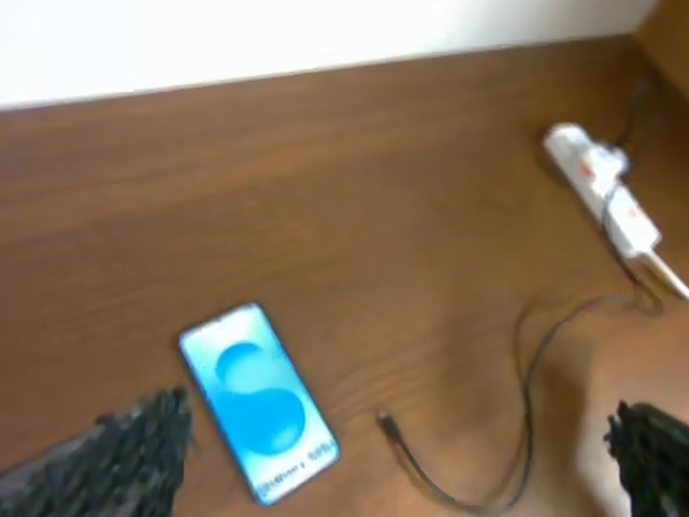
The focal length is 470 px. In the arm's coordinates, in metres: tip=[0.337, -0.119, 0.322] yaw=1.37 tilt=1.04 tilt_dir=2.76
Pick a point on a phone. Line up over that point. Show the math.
Phone: at (273, 425)
Spot straight below the gripper: (284, 514)
Offset right in the image ≈ -0.018 m
Offset up in the image ≈ 0.065 m
Image right, in the arm's axes = (cos(yaw), sin(yaw)) = (cos(1.37), sin(1.37)) = (0.199, 0.980)
Image up, in the arm's axes = (-sin(yaw), cos(yaw)) = (-0.980, 0.199)
Move = offset right × image right + offset up × image up = -0.018 × (0.199, 0.980) + 0.065 × (-0.980, 0.199) = (-0.067, -0.005) m
Goal = tip + move = (0.337, -0.119) + (-0.067, -0.005) = (0.270, -0.124) m
Length of the move = √((-0.067)² + (-0.005)²) = 0.067 m
Lined up before moving (within 0.02 m)? 0.067 ≥ 0.02, so no
